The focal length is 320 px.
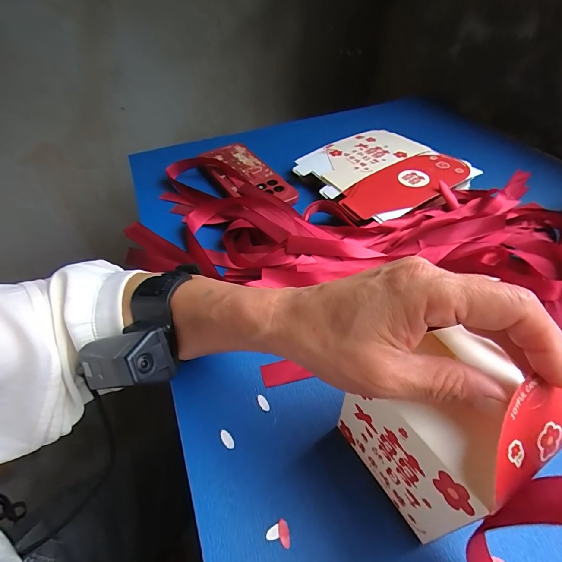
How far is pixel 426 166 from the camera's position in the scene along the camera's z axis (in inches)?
16.21

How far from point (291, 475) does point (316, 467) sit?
1.7cm

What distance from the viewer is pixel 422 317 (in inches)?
5.26

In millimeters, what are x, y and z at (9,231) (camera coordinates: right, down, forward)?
(-676, -124, 804)

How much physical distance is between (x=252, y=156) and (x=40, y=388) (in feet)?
1.210

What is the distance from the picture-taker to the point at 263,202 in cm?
36.8

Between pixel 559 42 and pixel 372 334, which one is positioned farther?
pixel 559 42

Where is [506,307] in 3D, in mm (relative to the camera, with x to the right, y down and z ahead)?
(87, 10, 124)

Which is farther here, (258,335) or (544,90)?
(544,90)

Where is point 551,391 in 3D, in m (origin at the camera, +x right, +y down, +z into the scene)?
(0.114, 0.047, 0.136)

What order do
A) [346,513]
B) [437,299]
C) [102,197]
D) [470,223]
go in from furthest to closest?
[102,197] → [470,223] → [346,513] → [437,299]

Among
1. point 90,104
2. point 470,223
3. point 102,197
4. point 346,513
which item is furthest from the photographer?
point 102,197

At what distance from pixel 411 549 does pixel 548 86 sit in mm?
656

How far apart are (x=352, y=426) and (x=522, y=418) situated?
10.6 cm

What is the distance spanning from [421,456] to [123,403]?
1.684ft

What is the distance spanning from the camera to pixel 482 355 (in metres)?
0.172

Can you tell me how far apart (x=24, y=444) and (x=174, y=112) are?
728mm

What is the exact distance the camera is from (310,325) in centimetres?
15.3

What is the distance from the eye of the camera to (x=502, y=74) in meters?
0.538

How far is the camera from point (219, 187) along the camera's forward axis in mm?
475

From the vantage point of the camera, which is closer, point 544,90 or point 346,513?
point 346,513

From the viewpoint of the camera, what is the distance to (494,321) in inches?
5.02

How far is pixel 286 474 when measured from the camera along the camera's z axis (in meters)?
0.210
